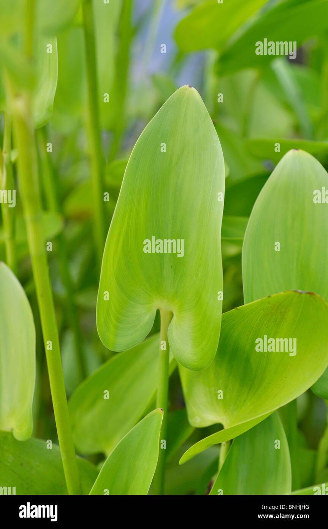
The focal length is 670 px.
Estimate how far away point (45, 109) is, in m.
0.40
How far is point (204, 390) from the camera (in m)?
0.44
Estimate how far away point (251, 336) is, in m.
0.41
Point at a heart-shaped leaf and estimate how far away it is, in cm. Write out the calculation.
Pixel: (168, 236)
Edges: (177, 359), (185, 86)
Size in the image = sqrt((185 - 177)^2 + (359 - 86)^2) = 273 px
Physical size: about 16.2 cm
Depth = focal length * physical size / size in the image = 670 * 16.2 / 273 = 39.8 cm
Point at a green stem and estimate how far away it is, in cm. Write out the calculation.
Pixel: (45, 292)
Edges: (20, 98), (74, 492)
Size in the image = sqrt((74 - 20)^2 + (492 - 98)^2) = 398 px
Physical size: about 21.4 cm
Depth = focal length * physical size / size in the image = 670 * 21.4 / 398 = 36.0 cm
